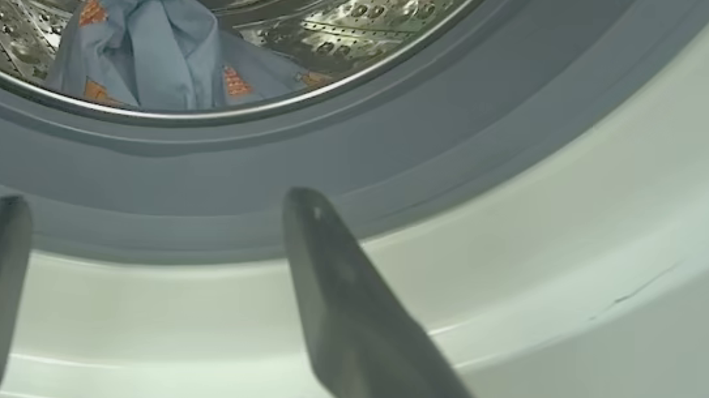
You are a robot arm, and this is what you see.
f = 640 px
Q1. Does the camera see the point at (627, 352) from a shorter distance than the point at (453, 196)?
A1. No

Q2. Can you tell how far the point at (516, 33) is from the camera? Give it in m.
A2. Around 0.232 m

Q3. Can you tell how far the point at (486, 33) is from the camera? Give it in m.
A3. Around 0.242 m

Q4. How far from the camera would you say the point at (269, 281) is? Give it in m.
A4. Around 0.264 m

